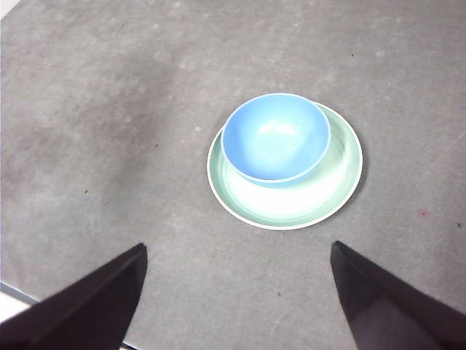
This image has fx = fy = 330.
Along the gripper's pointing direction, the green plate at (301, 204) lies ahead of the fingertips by 27 centimetres.
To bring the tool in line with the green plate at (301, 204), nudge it right.
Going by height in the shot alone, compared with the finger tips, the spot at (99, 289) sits lower.
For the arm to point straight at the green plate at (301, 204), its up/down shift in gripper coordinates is 12 centimetres down.
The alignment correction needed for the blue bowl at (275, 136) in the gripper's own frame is 5 centimetres to the right and 5 centimetres down.
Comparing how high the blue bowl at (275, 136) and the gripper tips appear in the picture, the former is higher.
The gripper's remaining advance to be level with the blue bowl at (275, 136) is 36 centimetres.
